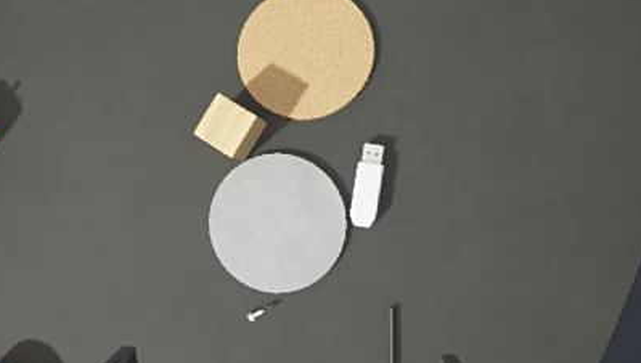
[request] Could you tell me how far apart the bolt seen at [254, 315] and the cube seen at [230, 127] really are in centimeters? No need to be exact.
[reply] 12
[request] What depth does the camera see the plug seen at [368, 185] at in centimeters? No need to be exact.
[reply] 36
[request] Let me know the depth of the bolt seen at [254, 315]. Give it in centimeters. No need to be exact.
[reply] 37
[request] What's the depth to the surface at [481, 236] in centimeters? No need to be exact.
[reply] 36
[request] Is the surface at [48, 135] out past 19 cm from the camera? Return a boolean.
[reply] True
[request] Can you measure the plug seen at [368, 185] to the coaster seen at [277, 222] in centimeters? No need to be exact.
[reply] 6
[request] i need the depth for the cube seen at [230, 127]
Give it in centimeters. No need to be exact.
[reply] 35
